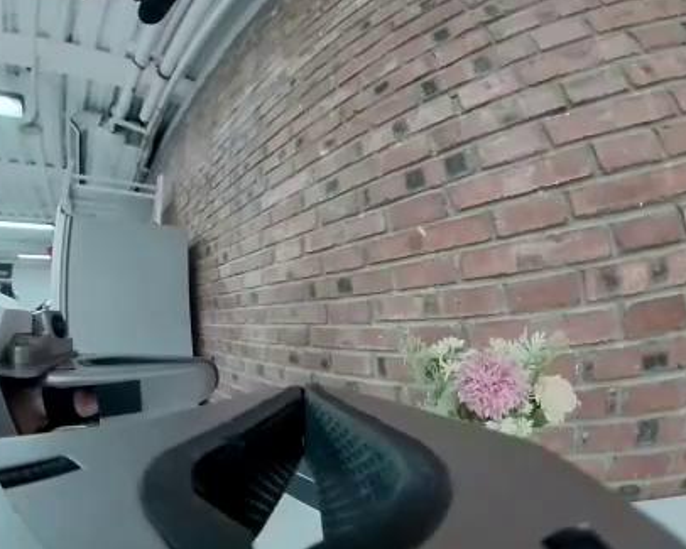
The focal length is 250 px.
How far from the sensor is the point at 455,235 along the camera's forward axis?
17.42 inches

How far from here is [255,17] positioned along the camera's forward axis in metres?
0.907

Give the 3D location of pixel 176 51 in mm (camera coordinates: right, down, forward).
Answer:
(-871, -1223, 930)

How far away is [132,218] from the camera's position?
1.383 meters

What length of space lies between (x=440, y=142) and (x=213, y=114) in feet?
3.938

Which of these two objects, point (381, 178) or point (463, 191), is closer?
point (463, 191)

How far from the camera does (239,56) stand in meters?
0.964

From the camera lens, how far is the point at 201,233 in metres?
1.079

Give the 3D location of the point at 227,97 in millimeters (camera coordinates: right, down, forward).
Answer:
(-541, -864, 1002)

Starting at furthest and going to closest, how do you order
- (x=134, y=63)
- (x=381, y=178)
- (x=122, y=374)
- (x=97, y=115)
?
(x=97, y=115), (x=134, y=63), (x=381, y=178), (x=122, y=374)

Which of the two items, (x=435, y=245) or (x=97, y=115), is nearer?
(x=435, y=245)

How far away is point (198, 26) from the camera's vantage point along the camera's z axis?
2.755 ft

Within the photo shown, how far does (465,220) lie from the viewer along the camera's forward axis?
1.417 feet

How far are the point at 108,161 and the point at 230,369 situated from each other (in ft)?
7.533

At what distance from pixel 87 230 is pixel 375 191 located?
1.035 metres

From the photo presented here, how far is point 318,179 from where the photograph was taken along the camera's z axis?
637 mm

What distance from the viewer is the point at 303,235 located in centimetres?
66.7

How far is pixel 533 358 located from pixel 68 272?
47.97 inches

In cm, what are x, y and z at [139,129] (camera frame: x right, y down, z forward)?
(-152.6, -110.8, 141.5)

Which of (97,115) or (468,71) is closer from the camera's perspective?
(468,71)

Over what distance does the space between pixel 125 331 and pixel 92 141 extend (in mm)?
1903

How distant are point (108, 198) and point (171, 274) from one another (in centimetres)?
86.7

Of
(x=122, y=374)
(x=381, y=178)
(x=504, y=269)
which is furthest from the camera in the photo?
(x=381, y=178)
